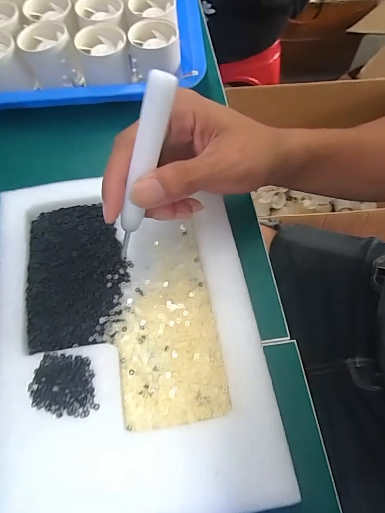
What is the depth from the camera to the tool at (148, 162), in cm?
20.1
